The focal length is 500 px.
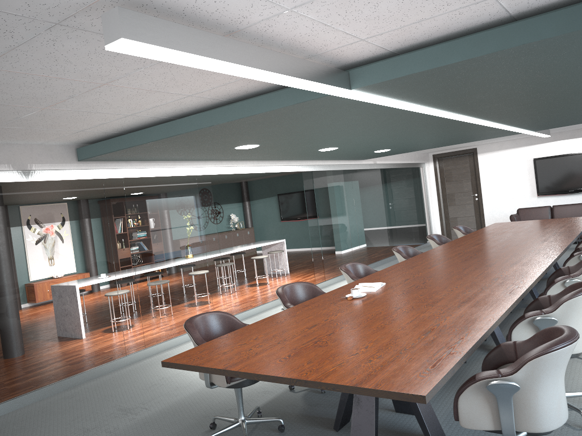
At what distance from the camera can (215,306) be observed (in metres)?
6.10

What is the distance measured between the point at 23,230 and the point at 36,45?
268 cm

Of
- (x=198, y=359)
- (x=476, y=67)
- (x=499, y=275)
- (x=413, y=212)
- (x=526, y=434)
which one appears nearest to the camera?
(x=526, y=434)

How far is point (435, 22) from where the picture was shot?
7.98 ft

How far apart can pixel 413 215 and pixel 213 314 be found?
8.62 metres

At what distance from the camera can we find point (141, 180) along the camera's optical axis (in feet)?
17.6

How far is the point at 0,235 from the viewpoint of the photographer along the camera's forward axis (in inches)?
164

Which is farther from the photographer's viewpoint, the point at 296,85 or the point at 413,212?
the point at 413,212

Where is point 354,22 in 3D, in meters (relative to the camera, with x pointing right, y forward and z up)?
(0.29, 2.29, 0.89)

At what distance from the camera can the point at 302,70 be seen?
2563mm

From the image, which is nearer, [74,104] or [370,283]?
[74,104]

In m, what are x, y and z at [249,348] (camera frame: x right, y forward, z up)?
(-0.21, 2.55, -0.66)

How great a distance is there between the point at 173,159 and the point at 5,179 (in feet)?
5.55

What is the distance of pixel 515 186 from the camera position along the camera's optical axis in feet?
36.3

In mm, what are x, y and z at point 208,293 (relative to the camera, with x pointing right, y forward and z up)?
(-987, 6017, -906)

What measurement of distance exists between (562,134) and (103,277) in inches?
377

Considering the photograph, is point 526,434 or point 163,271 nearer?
point 526,434

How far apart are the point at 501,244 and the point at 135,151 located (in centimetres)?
378

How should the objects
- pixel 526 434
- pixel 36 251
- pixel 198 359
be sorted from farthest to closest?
1. pixel 36 251
2. pixel 198 359
3. pixel 526 434

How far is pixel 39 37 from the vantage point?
201cm

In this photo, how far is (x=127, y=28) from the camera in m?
1.71

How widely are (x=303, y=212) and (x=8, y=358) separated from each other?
10580 millimetres

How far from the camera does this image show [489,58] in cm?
262
